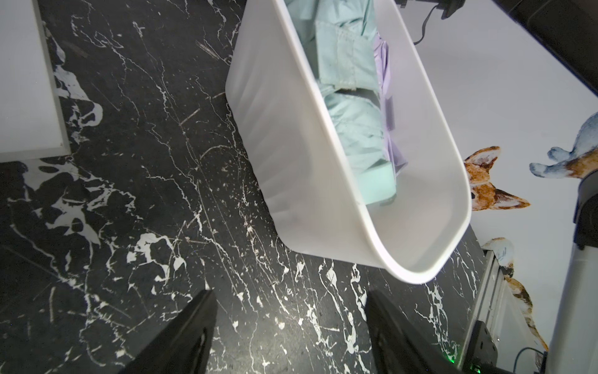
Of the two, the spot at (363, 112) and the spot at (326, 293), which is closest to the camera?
The spot at (363, 112).
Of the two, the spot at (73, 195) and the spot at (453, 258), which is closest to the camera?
The spot at (73, 195).
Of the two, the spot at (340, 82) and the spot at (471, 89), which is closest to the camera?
The spot at (340, 82).
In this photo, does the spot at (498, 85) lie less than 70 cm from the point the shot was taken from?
Yes.
